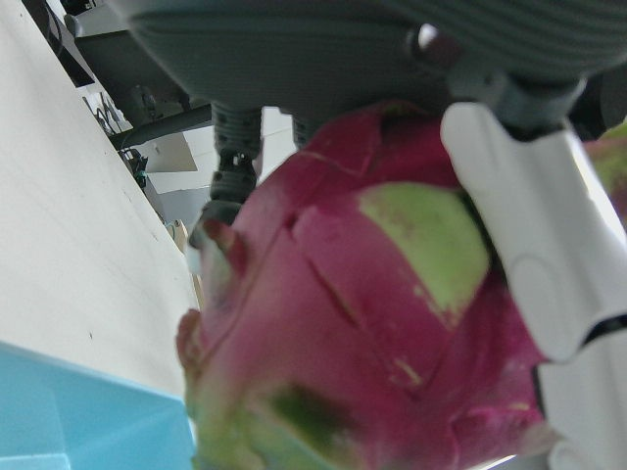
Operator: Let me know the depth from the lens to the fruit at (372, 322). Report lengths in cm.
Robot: 8.1 cm
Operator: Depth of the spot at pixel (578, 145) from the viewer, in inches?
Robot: 2.7 in
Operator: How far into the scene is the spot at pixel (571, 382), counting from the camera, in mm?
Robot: 67 mm
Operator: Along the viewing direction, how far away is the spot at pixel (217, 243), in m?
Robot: 0.098 m
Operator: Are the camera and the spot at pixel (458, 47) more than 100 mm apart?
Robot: nope
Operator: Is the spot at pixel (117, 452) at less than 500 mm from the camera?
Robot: yep
